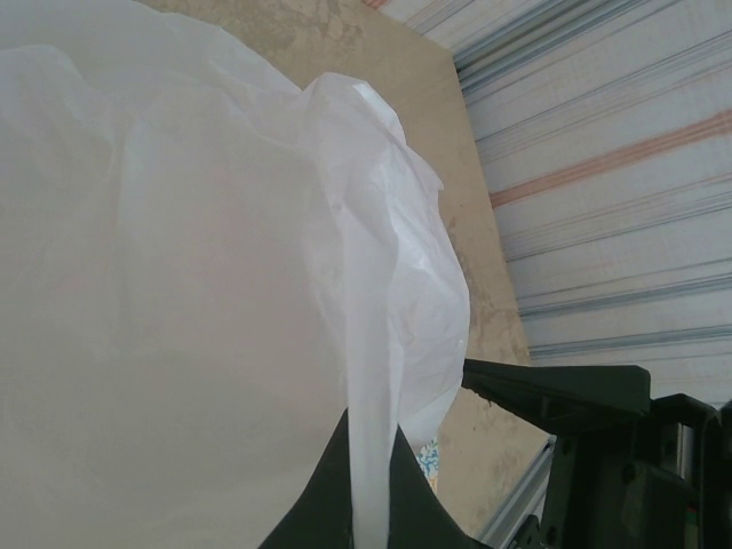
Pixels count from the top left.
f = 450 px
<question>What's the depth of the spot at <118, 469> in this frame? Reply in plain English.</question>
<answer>It's 26 cm away.</answer>
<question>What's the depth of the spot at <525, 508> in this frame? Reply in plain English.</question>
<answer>It's 63 cm away.</answer>
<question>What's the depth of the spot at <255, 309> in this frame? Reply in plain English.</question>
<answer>It's 36 cm away.</answer>
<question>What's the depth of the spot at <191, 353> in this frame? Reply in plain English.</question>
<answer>It's 31 cm away.</answer>
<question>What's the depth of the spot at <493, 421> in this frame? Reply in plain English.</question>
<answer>It's 63 cm away.</answer>
